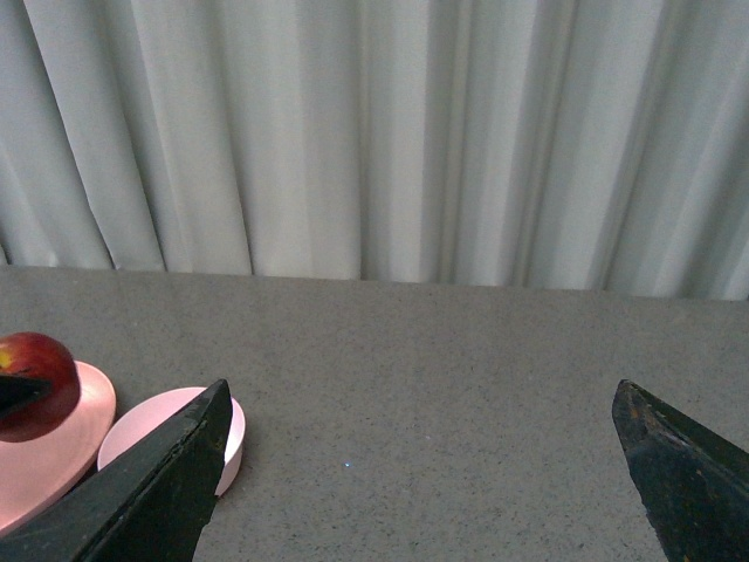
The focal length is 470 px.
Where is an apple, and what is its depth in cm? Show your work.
Location: (35, 357)
Endpoints: (40, 334), (40, 436)
Size in pixels = 436 − 334 = 102 px
True size ≈ 7.6 cm
Distance from the camera = focal length × true size ÷ size in pixels = 470 × 7.6 ÷ 102 = 35.0 cm
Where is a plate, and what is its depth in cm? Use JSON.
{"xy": [42, 467], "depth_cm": 43.1}
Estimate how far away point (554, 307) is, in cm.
66.3
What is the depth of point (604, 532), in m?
0.375
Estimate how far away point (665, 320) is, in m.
0.636
